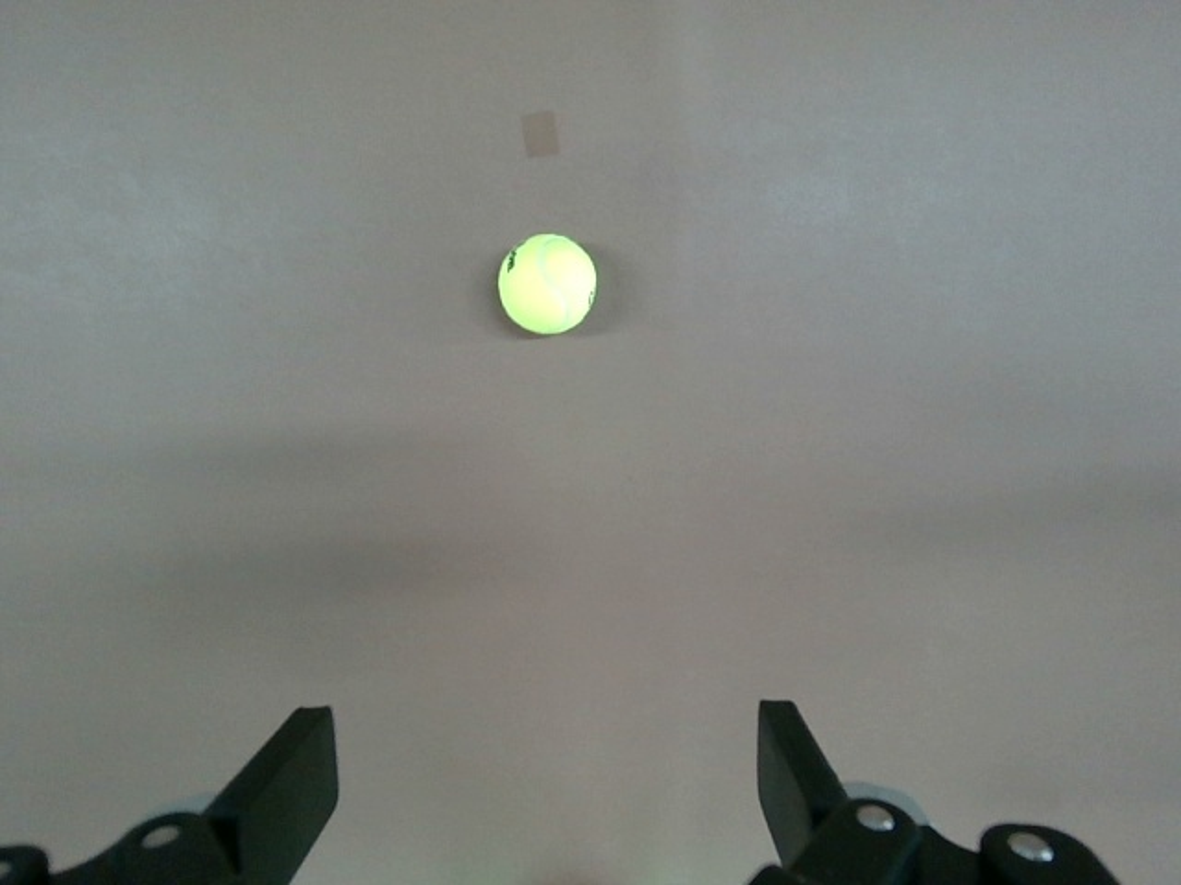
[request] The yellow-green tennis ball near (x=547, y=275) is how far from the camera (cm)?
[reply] 47.2 cm.
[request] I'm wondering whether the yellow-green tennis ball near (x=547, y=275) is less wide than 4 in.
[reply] Yes.
